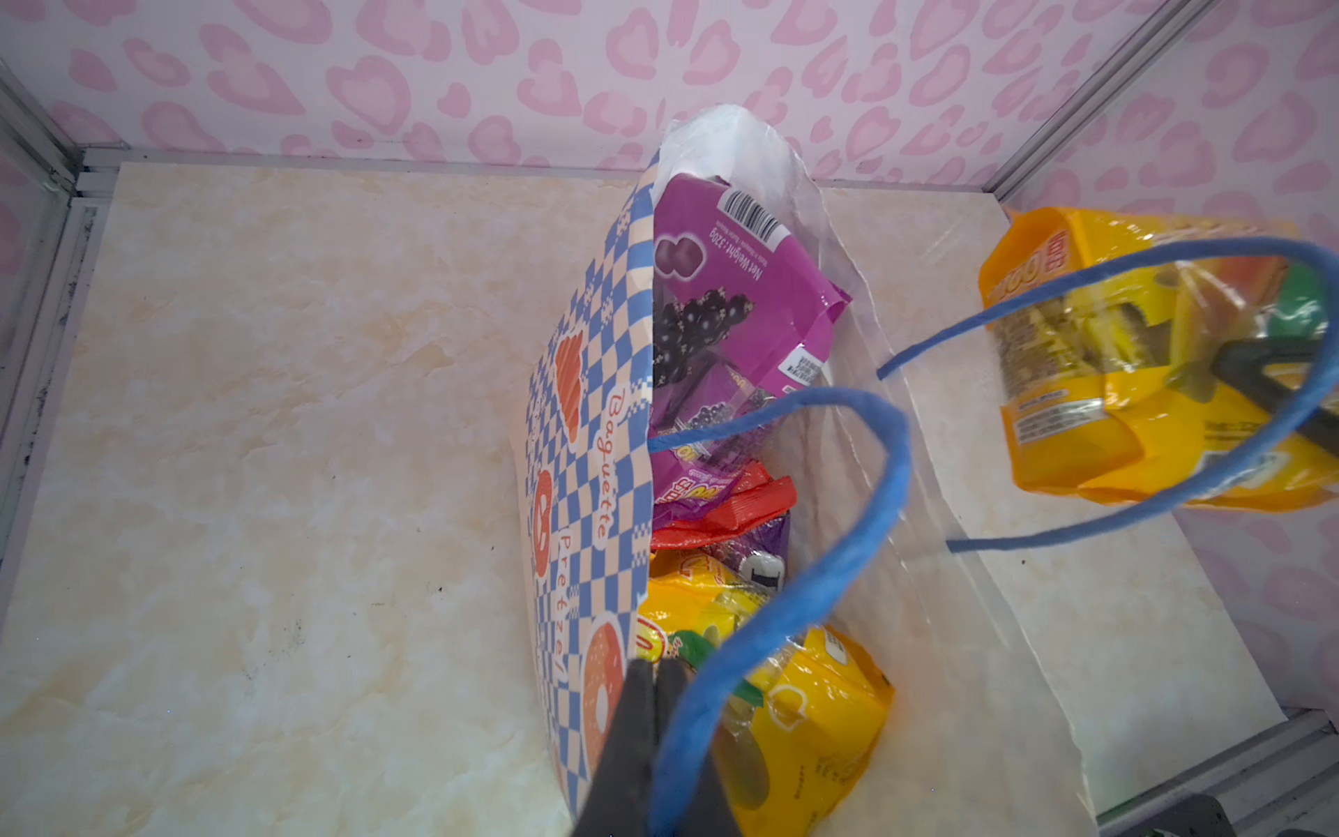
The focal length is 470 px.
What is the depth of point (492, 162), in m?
0.563
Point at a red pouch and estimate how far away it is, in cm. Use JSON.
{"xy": [764, 498], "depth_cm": 29.1}
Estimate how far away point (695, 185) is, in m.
0.232
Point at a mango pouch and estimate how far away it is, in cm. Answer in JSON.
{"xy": [1123, 411], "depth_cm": 22.0}
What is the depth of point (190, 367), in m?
0.389
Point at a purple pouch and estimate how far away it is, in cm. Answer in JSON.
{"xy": [750, 309], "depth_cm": 22.8}
